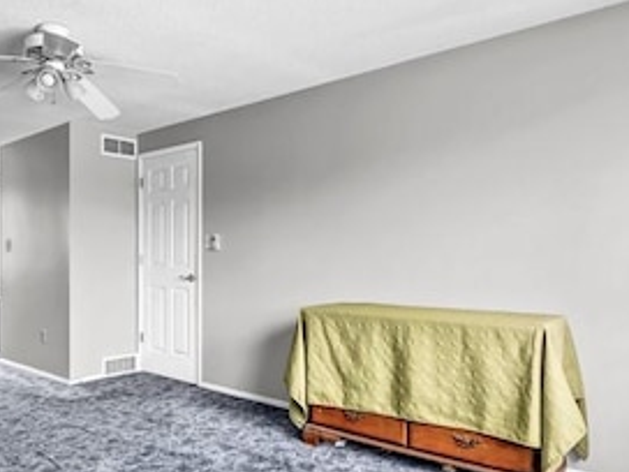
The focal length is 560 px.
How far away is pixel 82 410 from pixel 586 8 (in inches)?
155

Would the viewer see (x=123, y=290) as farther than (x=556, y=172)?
Yes

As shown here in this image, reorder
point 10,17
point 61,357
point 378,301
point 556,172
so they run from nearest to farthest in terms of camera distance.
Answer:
point 10,17 → point 556,172 → point 378,301 → point 61,357

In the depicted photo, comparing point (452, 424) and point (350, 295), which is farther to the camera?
point (350, 295)

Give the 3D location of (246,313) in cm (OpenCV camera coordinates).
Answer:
(-59, 63, 445)

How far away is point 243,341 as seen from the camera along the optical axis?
14.6 ft

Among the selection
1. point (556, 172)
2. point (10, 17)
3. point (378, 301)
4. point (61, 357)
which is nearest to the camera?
point (10, 17)

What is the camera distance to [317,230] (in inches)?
160

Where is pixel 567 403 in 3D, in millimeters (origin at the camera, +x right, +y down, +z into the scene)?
(1119, 775, 2760)

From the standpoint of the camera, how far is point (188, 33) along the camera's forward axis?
301cm

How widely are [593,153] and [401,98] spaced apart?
45.7 inches

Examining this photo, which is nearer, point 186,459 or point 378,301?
point 186,459

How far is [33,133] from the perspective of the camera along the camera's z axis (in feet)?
16.7

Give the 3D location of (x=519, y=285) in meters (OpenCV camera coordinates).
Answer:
(1.07, 0.28, 3.25)

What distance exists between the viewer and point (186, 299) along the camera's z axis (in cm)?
482

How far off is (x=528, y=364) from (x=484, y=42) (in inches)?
70.8

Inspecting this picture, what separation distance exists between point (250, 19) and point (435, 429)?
7.69 ft

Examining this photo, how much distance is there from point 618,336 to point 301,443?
5.89ft

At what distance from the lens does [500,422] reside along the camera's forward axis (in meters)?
2.84

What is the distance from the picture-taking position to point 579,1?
2.93 metres

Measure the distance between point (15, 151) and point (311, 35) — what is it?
3746 mm

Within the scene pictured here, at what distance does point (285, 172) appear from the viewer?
14.0ft

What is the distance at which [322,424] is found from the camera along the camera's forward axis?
344 centimetres
